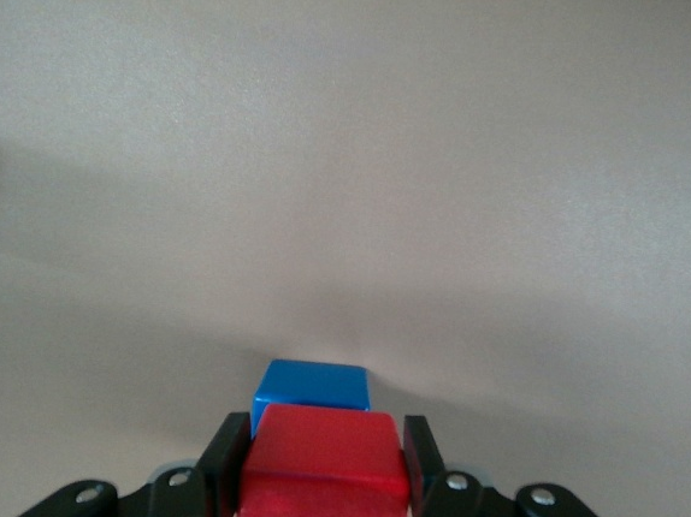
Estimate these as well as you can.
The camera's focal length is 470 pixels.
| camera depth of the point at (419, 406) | 242mm |
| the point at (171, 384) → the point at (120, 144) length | 121mm |
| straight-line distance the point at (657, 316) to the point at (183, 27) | 279mm |
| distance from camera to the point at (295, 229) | 232mm |
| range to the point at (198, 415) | 242mm |
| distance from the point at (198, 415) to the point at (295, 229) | 110mm |
